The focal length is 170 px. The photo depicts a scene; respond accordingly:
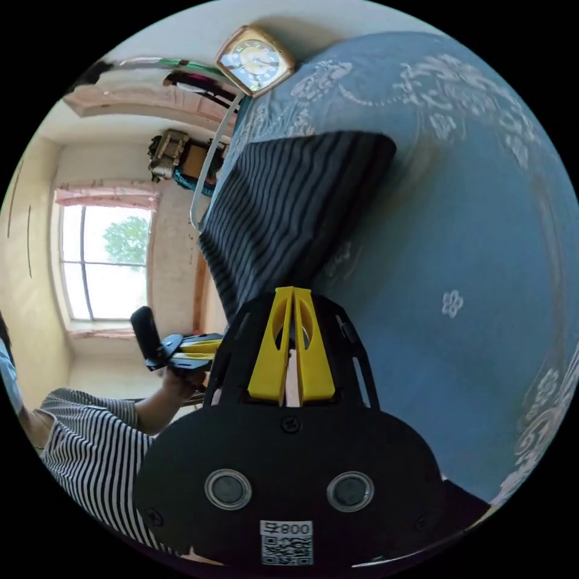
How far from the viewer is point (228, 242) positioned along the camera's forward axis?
37.5 cm

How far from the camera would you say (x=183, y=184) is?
82.95 inches

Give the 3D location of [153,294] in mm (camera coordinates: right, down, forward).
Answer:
(-3009, -15, 2960)

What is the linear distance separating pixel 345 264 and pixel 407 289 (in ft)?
0.303

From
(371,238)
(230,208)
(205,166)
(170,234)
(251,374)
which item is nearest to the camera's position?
(251,374)

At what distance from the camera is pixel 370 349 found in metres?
0.198

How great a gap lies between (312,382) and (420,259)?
18.1 centimetres

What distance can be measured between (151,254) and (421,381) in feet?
12.869

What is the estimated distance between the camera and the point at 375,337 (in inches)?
7.68

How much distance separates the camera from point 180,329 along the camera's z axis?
365.7 centimetres

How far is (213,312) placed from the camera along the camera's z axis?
117.18 inches

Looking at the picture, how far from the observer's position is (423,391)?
14.0 centimetres

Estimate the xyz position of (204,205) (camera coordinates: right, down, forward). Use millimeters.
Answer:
(-1694, -1702, 2754)

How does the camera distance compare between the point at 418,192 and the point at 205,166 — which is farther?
the point at 205,166

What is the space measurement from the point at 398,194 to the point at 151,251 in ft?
12.563

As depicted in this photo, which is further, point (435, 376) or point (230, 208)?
point (230, 208)

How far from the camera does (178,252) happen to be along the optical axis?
2.916 meters

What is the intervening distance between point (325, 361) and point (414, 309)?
0.153 m

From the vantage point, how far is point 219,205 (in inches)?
17.14

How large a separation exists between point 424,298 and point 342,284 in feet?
0.365

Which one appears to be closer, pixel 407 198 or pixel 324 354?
pixel 324 354

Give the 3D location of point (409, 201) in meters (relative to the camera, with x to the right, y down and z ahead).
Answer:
(0.142, -0.112, 0.159)

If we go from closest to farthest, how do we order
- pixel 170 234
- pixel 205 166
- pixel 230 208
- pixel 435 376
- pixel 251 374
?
pixel 251 374
pixel 435 376
pixel 230 208
pixel 205 166
pixel 170 234
